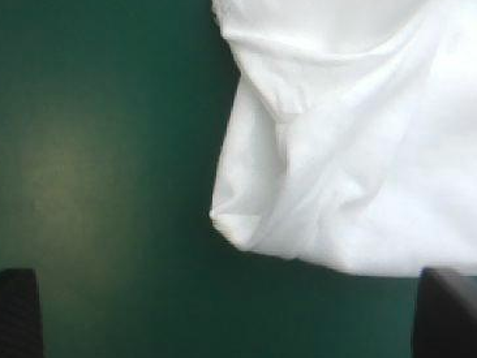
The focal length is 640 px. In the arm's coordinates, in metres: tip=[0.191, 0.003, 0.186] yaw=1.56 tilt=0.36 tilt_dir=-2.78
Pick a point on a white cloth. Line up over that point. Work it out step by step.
White cloth: at (434, 22)
Spot straight below the gripper: (266, 235)
Offset right in the image ~ 0.055 m
Offset up in the image ~ 0.067 m
Image right, in the arm's axes = (cos(yaw), sin(yaw)) = (cos(1.56), sin(1.56)) = (0.011, 1.000)
Image up, in the arm's axes = (-sin(yaw), cos(yaw)) = (-1.000, 0.011)
Move = offset right * image right + offset up * image up = 0.055 * (0.011, 1.000) + 0.067 * (-1.000, 0.011) = (-0.066, 0.056) m
Target = tip + move = (0.191, 0.003) + (-0.066, 0.056) = (0.125, 0.059) m
Length of the move = sqrt((-0.066)**2 + 0.056**2) = 0.087 m
Lined up before the move (within 0.02 m)? 0.087 >= 0.02, so no
